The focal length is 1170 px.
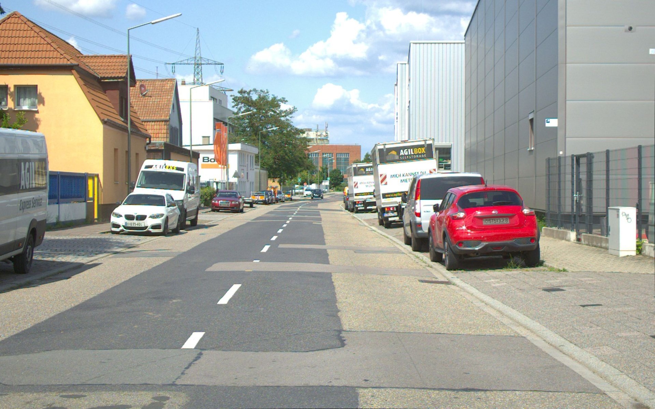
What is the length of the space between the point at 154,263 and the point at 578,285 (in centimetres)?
888

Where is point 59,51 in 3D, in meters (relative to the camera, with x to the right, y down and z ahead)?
(-10.71, -5.96, 47.10)

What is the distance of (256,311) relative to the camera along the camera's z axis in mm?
13947

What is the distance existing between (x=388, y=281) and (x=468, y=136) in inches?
2307

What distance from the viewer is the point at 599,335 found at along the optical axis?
1205 centimetres

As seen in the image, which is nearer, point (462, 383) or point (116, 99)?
point (462, 383)

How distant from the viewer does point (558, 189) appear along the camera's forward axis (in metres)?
31.6

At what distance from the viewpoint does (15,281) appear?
735 inches

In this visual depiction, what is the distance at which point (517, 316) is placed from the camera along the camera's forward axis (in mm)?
14144

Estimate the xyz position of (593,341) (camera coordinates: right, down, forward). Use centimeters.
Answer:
(266, 140, 1161)

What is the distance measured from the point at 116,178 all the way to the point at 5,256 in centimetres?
2955

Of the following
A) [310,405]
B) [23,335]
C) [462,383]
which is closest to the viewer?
[310,405]

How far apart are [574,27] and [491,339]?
840 inches

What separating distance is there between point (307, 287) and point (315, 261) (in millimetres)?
5803

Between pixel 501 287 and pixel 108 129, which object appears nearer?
pixel 501 287

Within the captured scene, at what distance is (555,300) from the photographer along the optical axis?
15.5 m

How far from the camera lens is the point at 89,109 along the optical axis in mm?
46977

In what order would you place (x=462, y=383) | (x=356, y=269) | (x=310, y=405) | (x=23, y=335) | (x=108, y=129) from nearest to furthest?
(x=310, y=405), (x=462, y=383), (x=23, y=335), (x=356, y=269), (x=108, y=129)

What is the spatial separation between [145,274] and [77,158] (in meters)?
28.1

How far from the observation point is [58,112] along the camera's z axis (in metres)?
47.0

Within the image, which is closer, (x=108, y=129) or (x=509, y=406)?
(x=509, y=406)

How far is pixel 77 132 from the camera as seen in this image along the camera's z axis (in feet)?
154

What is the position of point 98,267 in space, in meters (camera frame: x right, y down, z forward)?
(-4.23, 1.25, 21.80)
